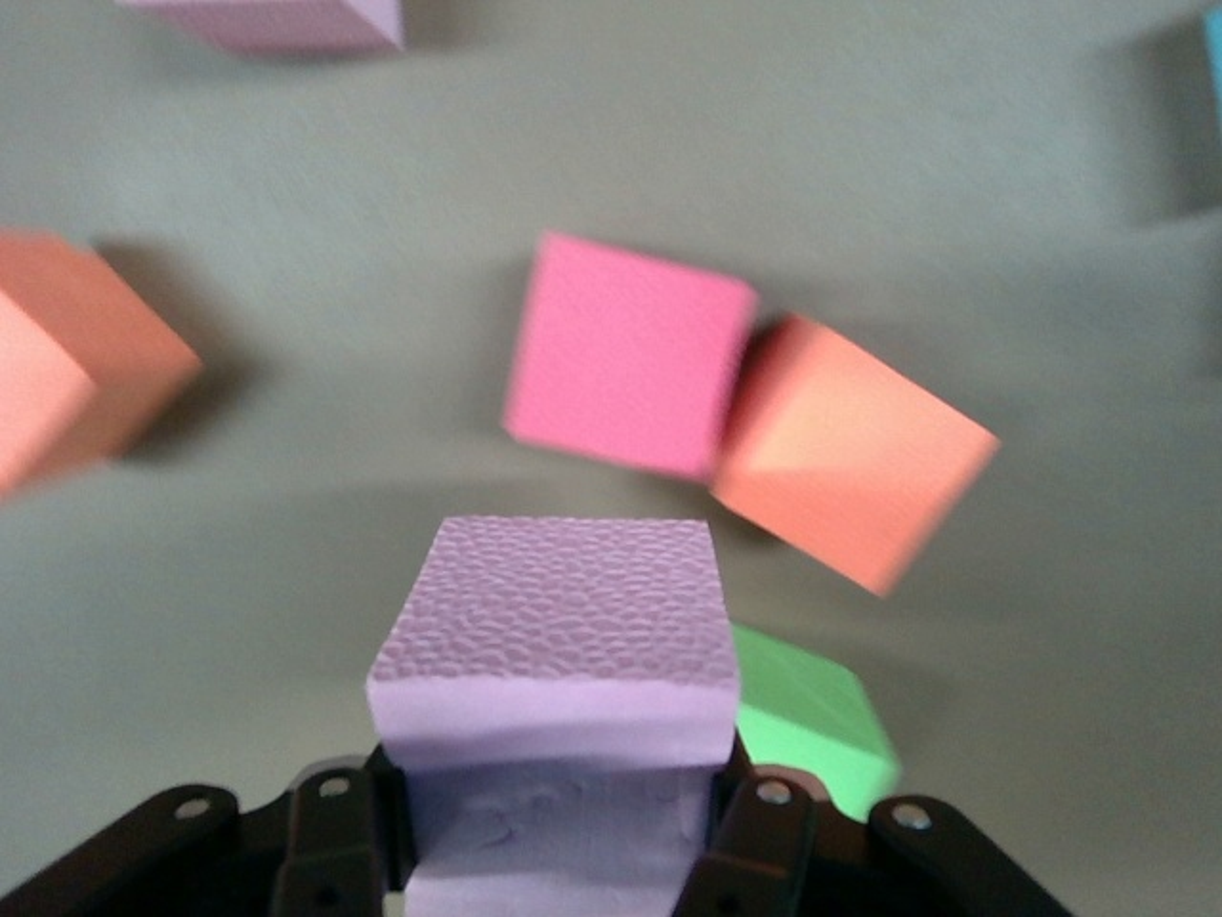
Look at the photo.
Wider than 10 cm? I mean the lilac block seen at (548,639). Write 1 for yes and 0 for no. 0
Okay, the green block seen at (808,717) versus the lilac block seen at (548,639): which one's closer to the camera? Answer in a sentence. Of the green block seen at (808,717) and the lilac block seen at (548,639), the lower depth value goes to the lilac block.
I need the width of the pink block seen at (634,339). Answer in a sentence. In reality, the pink block seen at (634,339) is 6.3 cm wide.
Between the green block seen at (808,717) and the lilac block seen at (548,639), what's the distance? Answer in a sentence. From the green block seen at (808,717) to the lilac block seen at (548,639) it is 15.8 cm.
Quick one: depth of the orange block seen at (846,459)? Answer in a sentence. The z-distance from the camera to the orange block seen at (846,459) is 21.7 cm.
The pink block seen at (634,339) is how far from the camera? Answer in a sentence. The pink block seen at (634,339) appears at a camera distance of 21.1 cm.
